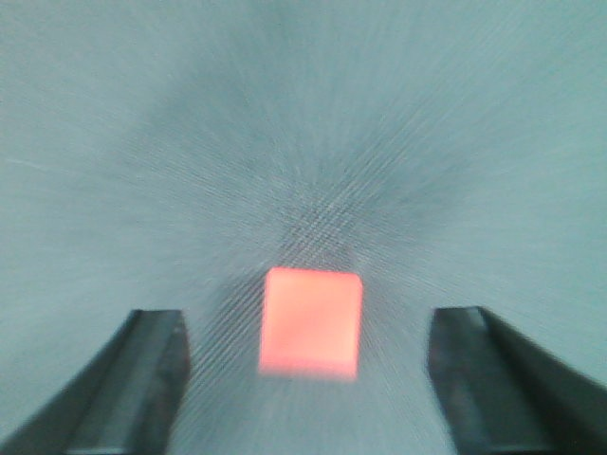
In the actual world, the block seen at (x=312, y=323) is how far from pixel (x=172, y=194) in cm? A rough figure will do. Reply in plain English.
That's roughly 9 centimeters.
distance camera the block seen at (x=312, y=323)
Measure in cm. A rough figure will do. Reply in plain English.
Estimated at 19 centimeters.
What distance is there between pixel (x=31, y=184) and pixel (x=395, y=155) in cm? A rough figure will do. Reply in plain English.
Best guess: 17 centimeters.
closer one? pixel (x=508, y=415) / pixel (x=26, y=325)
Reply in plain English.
Pixel (x=508, y=415) is nearer.
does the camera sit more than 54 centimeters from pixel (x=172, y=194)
No
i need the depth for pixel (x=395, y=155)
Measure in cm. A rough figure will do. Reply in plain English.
22 centimeters from the camera.
